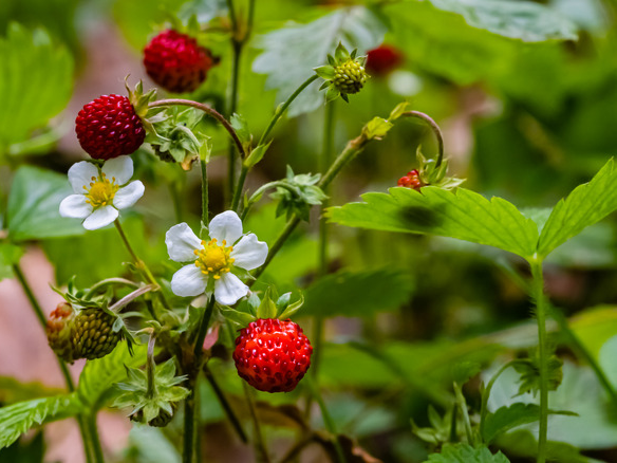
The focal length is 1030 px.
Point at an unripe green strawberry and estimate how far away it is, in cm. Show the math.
Location: (81, 333)
Edge pixels: (48, 329), (120, 337)
Apparent span = √((120 − 48)² + (337 − 329)²) = 72 px
Actual span ≈ 1.2 cm
Depth = focal length × actual span ÷ apparent span = 1030 × 1.2 ÷ 72 = 17.2 cm
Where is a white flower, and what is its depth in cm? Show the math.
Location: (214, 258)
Edge pixels: (173, 274), (267, 247)
Apparent span = √((267 − 173)² + (274 − 247)²) = 98 px
Actual span ≈ 1.5 cm
Depth = focal length × actual span ÷ apparent span = 1030 × 1.5 ÷ 98 = 15.8 cm
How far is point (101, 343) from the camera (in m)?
0.16
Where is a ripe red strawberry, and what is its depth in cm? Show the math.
Location: (273, 354)
Edge pixels: (235, 349), (310, 360)
Apparent span = √((310 − 235)² + (360 − 349)²) = 76 px
Actual span ≈ 1.1 cm
Depth = focal length × actual span ÷ apparent span = 1030 × 1.1 ÷ 76 = 14.9 cm
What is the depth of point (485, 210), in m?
0.17
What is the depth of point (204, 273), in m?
0.16
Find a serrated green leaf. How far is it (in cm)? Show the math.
Location: (443, 218)
Edge pixels: (331, 207), (536, 228)
Apparent span = √((536 − 331)² + (228 − 207)²) = 206 px
Actual span ≈ 3.4 cm
Depth = focal length × actual span ÷ apparent span = 1030 × 3.4 ÷ 206 = 17.0 cm
